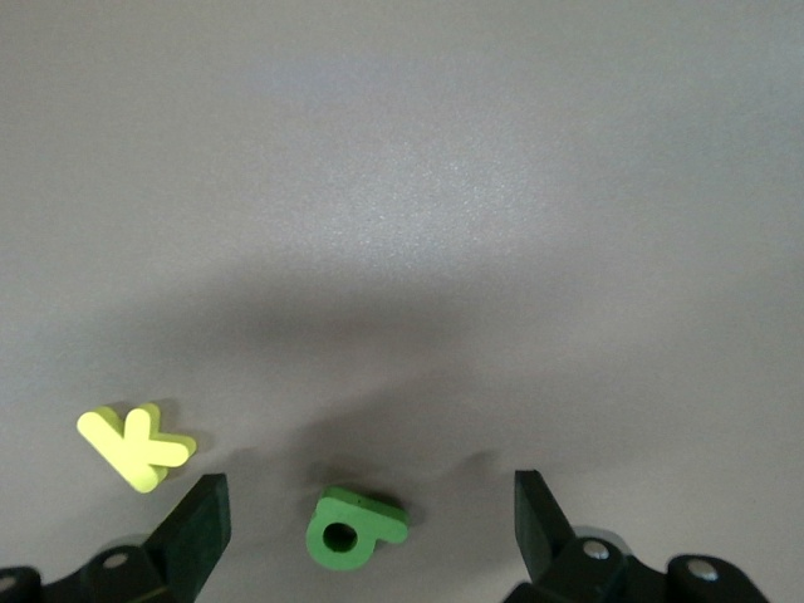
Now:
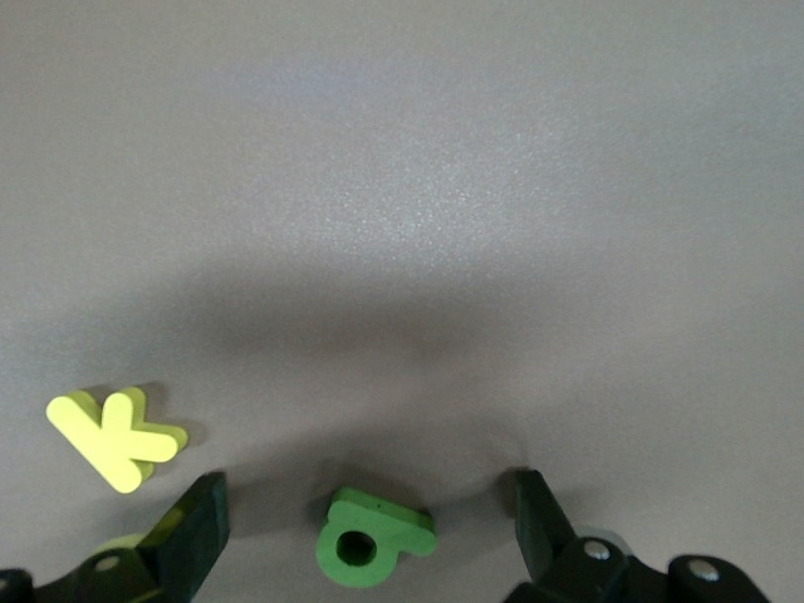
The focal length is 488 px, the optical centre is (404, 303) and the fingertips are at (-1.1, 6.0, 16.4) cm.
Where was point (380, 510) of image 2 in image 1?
[360, 505]
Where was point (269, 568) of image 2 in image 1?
[266, 556]
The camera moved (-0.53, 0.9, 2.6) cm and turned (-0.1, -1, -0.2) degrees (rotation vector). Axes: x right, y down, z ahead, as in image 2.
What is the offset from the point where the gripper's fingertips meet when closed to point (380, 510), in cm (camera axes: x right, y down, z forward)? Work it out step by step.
Same point in image 1: (360, 505)
Lens distortion: small
Corrected for the turn = (360, 505) rotated by (0.1, 1, 0.2) degrees = (368, 504)
Shift in x = 368 - 380 = -12 px
Pixels from centre = 368 - 404 = -36 px
Depth = (focal length * move right - pixels from centre * move ahead) / shift = (488 * (-0.53) - (-36) * 2.6) / (-12) = (-258.64 - (-93.6)) / (-12) = -165.04 / (-12) = 13.8 cm
Right of the camera = (x - centre x) * depth / focal length = (380 - 404) * 13.8 / 488 = -0.7 cm
Down from the camera = (y - centre y) * depth / focal length = (510 - 303) * 13.8 / 488 = 5.9 cm
Offset = (right, down, depth) - fingertips = (-0.7, 5.9, 13.8) - (-1.1, 6.0, 16.4) = (0.4, -0.1, -2.6) cm
Would the fingertips close on that exact spot? maybe
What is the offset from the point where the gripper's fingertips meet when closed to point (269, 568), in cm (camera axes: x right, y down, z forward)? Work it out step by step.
Same point in image 1: (266, 556)
Lens distortion: small
Corrected for the turn = (266, 556) rotated by (0.1, 1, 0.2) degrees = (274, 553)
Shift in y = 553 - 568 = -15 px
Pixels from centre = 553 - 303 = 250 px
Depth = (focal length * move down - pixels from centre * move ahead) / shift = (488 * 0.9 - 250 * 2.6) / (-15) = (439.2 - 650) / (-15) = -210.8 / (-15) = 14.1 cm
Right of the camera = (x - centre x) * depth / focal length = (269 - 404) * 14.1 / 488 = -3.9 cm
Down from the camera = (y - centre y) * depth / focal length = (568 - 303) * 14.1 / 488 = 7.7 cm
Offset = (right, down, depth) - fingertips = (-3.9, 7.7, 14.1) - (-1.1, 6.0, 16.4) = (-2.8, 1.7, -2.3) cm
Would the fingertips close on that exact spot? maybe
